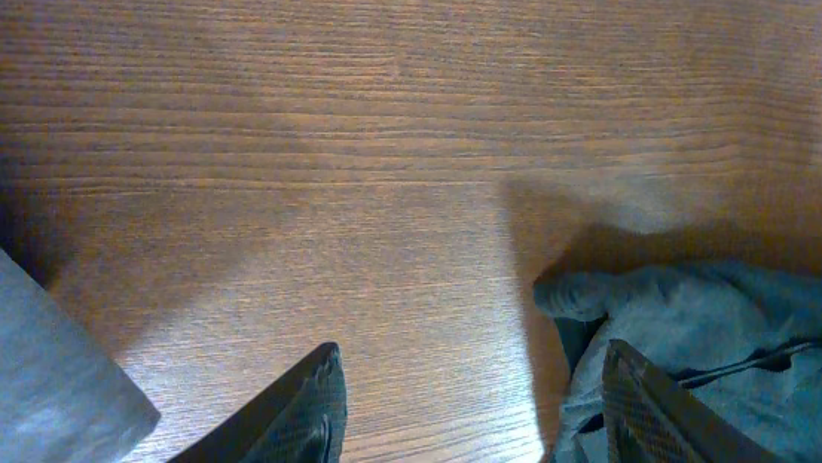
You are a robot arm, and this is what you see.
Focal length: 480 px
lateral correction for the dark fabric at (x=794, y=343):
right
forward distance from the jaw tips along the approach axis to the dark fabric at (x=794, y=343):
5.9in
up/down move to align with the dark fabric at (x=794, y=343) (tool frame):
down: 5.3in
